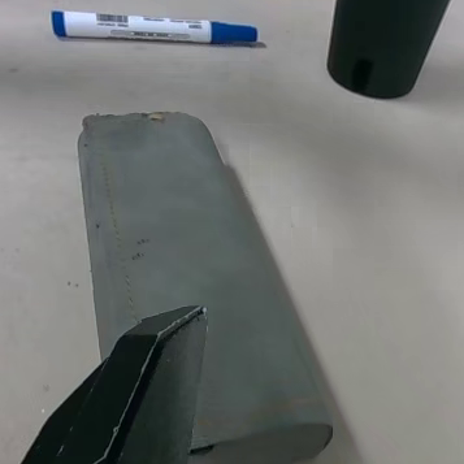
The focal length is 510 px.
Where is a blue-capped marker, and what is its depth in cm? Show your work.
Pixel: (156, 26)
Edges: (52, 24), (258, 33)
Size in the image = sqrt((258 - 52)^2 + (33 - 24)^2) = 206 px
Physical size: about 12.7 cm
Distance from the camera = focal length * physical size / size in the image = 510 * 12.7 / 206 = 31.4 cm
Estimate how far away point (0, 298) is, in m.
0.179
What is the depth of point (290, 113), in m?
0.291
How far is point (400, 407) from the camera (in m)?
0.174
